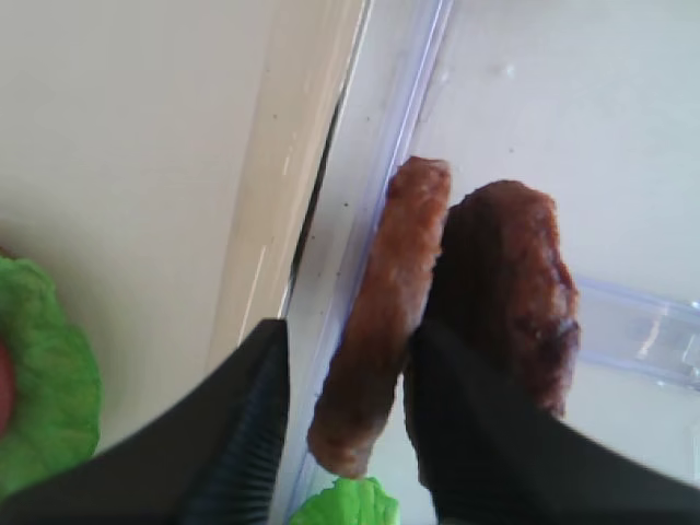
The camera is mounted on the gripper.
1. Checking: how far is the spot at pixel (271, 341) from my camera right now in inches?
4.1 inches.
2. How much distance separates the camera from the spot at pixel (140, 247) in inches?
Maybe 7.5 inches.
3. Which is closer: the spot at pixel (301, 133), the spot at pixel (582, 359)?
It's the spot at pixel (301, 133).
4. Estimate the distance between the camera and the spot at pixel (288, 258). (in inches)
Roughly 7.8 inches.
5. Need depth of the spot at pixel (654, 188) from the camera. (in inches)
About 8.1 inches from the camera.
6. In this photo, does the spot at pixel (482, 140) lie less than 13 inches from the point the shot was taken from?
Yes
